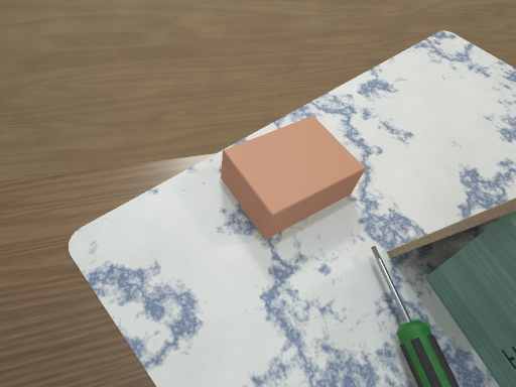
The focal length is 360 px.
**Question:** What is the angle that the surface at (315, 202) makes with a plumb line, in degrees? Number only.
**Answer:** 0

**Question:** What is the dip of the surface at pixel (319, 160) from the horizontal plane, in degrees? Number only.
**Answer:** 0

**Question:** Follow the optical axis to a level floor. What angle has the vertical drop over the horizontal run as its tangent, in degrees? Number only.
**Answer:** 54

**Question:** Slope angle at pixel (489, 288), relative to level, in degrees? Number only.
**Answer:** 90

